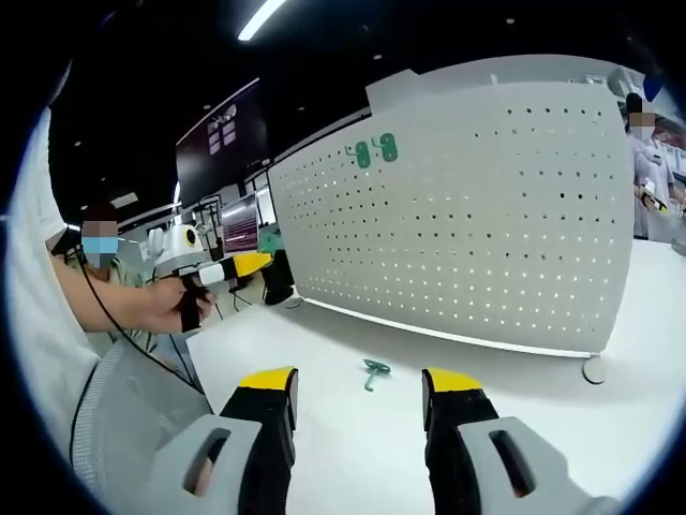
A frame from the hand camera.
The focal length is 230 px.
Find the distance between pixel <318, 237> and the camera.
18.9 inches.
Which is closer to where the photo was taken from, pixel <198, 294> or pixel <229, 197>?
Pixel <198, 294>.
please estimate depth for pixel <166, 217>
159.1 inches.
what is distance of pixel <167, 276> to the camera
9.1 inches.
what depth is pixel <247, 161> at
25.6 inches.
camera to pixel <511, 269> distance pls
9.7 inches.
